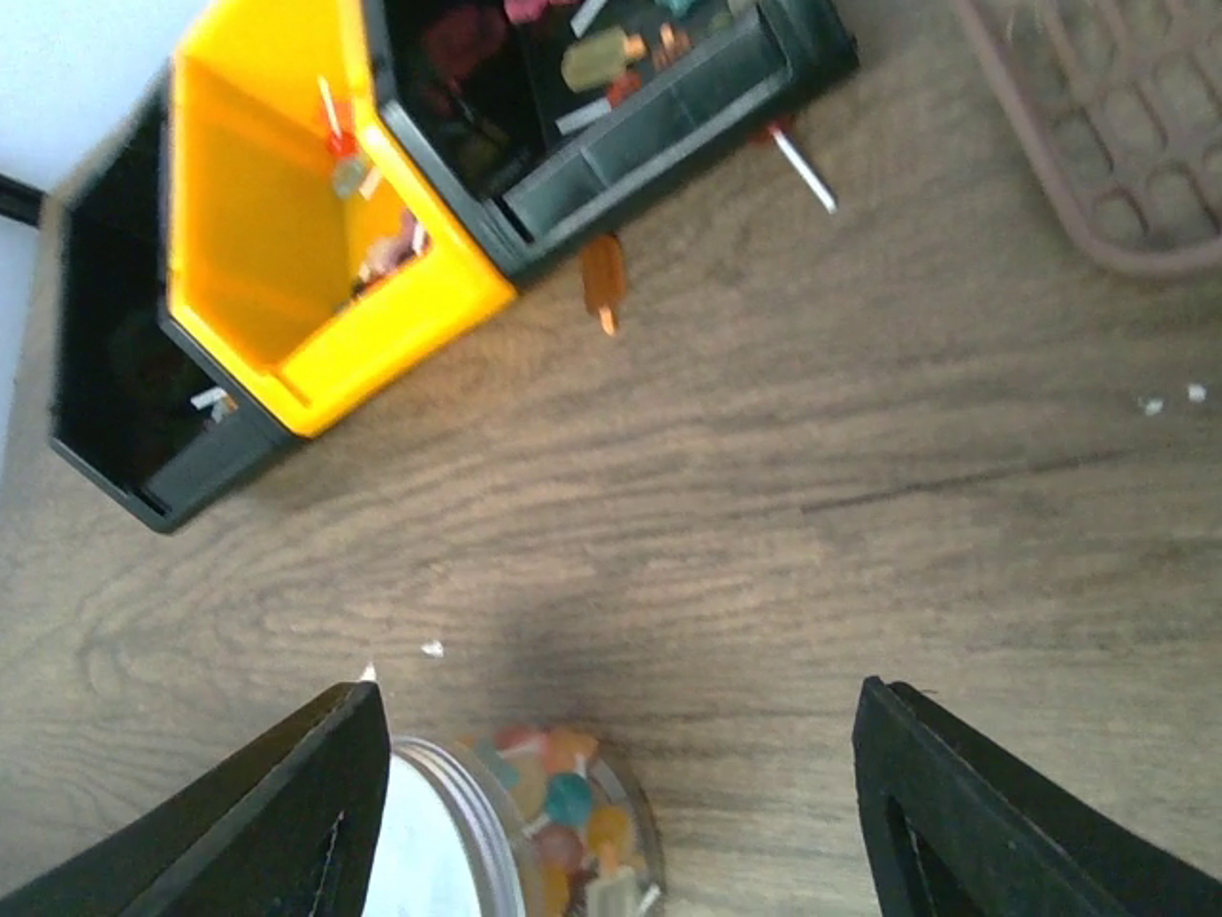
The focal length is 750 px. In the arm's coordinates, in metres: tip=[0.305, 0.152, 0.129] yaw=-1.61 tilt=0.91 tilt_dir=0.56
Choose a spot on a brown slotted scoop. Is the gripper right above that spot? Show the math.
Brown slotted scoop: pixel (1104, 85)
Going straight down, the gripper lands at: (889, 699)
Offset right in the picture ~ 0.067 m
Offset up in the picture ~ 0.140 m
Picture right, in the arm's axes = (cos(yaw), sin(yaw)) = (cos(-1.61), sin(-1.61)) = (-0.039, -0.999)
Picture up, in the arm's axes = (-sin(yaw), cos(yaw)) = (0.999, -0.039)
Move = offset right * picture right + offset up * picture up = 0.067 * (-0.039, -0.999) + 0.140 * (0.999, -0.039) = (0.137, -0.072) m
Target = tip + move = (0.305, 0.152) + (0.137, -0.072) = (0.442, 0.080) m
Length of the move = sqrt(0.137**2 + (-0.072)**2) = 0.155 m
Lined up (within 0.02 m)? 0.155 >= 0.02, so no
